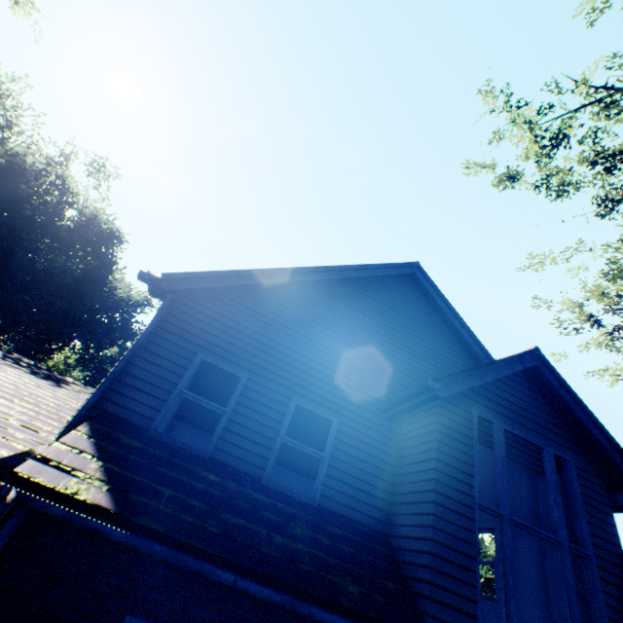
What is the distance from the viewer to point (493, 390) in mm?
6664

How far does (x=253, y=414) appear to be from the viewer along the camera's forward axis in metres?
5.72

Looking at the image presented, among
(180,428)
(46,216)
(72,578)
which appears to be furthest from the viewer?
(46,216)

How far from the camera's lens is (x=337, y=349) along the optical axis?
23.5ft

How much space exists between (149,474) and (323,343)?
410 centimetres

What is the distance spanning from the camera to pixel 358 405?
6.61 meters

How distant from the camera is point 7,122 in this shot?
2381 cm

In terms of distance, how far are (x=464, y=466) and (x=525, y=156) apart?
487 inches

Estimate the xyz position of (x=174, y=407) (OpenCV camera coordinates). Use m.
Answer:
(-5.60, 3.93, 12.77)

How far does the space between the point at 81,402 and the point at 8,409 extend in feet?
8.51

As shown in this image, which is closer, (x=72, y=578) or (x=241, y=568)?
(x=241, y=568)

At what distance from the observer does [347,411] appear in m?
6.44

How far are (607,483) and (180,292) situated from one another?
9.81m

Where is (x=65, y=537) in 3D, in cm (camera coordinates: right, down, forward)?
(-319, 294, 404)

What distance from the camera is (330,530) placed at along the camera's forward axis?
4.89 metres

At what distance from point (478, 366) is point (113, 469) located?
6149mm

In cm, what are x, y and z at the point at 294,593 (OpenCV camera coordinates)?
(-20, 331, 365)

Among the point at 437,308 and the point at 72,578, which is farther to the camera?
the point at 437,308

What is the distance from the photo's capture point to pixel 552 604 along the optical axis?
6586 mm

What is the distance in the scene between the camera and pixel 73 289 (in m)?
31.6

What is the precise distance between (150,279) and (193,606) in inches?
198

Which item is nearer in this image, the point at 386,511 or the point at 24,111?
the point at 386,511

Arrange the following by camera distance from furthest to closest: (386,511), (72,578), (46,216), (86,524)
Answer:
1. (46,216)
2. (386,511)
3. (72,578)
4. (86,524)
